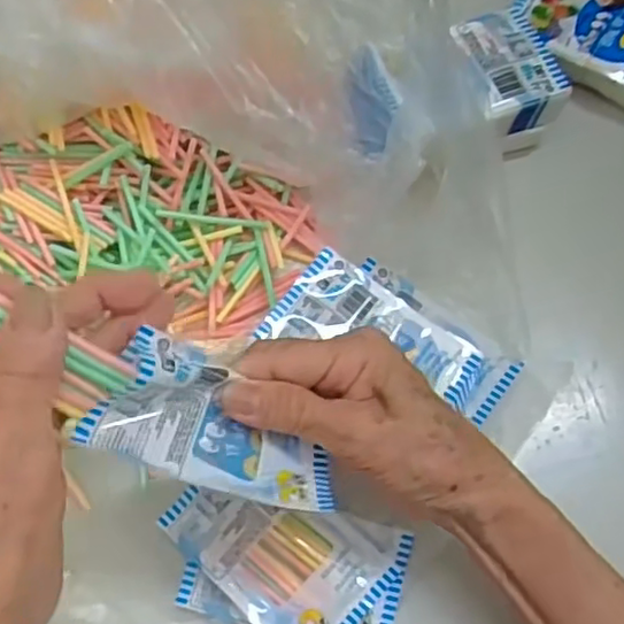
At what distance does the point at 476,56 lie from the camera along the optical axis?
0.431 metres

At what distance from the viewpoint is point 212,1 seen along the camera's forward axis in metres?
0.400

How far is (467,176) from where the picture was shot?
39.1cm

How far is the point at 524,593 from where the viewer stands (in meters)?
0.304

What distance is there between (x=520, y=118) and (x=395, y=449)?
236 mm

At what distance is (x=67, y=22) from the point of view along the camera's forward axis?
0.361 metres

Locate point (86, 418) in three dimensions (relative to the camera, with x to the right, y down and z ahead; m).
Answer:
(-0.083, 0.040, 0.269)

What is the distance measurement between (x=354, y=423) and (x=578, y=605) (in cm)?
12.1

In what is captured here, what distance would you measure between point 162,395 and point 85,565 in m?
0.140

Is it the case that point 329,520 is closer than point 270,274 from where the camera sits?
Yes

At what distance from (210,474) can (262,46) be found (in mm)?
240

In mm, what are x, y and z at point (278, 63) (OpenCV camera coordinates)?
(-18, -133, 399)

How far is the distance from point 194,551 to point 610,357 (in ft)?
0.967

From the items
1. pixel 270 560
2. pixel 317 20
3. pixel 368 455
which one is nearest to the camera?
pixel 368 455

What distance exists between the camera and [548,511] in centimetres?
29.9

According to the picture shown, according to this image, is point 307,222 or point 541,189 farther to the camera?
point 541,189

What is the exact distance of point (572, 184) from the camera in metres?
0.565

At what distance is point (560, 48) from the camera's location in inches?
18.07

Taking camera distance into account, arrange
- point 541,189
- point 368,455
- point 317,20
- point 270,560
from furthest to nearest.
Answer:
point 541,189 > point 317,20 > point 270,560 > point 368,455

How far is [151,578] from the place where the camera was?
36.6 cm

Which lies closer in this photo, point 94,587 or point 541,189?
point 94,587

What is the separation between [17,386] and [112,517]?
16.5cm

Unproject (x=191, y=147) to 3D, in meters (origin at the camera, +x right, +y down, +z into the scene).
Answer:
(-0.069, -0.094, 0.426)
